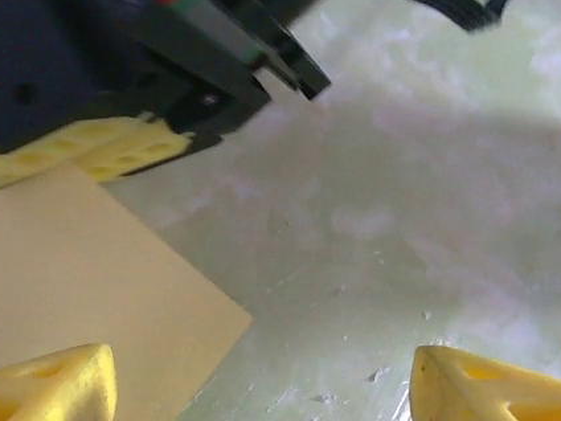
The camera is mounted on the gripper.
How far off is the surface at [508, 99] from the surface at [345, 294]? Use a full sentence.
The actual distance between the surface at [345, 294] and the surface at [508, 99] is close to 12.9 cm.
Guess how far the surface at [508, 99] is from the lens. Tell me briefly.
The surface at [508, 99] is at a depth of 24.9 cm.
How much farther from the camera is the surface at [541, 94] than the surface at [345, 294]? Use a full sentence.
The difference in camera distance, the surface at [541, 94] minus the surface at [345, 294], is 5.5 cm.
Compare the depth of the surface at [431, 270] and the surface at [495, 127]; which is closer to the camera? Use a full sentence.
When the surface at [431, 270] and the surface at [495, 127] are compared by distance to the camera, the closer is the surface at [431, 270].
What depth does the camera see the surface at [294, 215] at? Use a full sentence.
In this image, the depth of the surface at [294, 215] is roughly 20.6 cm.
